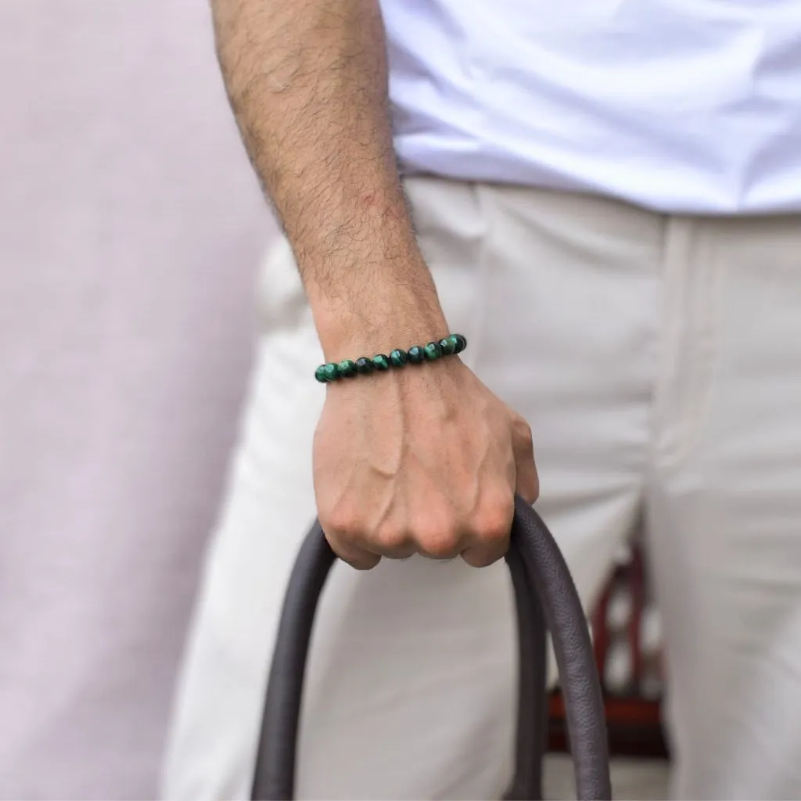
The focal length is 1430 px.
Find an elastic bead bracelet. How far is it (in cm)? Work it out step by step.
Pixel: (391, 360)
Edges: (314, 375), (466, 342)
Size in pixels = √((466 - 314)² + (375 - 342)²) = 156 px
Physical size ≈ 7.2 cm
Distance from the camera = focal length · physical size / size in pixels = 1430 · 7.2 / 156 = 66.0 cm
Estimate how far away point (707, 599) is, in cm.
79.5
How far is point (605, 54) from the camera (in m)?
0.73
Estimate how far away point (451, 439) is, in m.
0.65
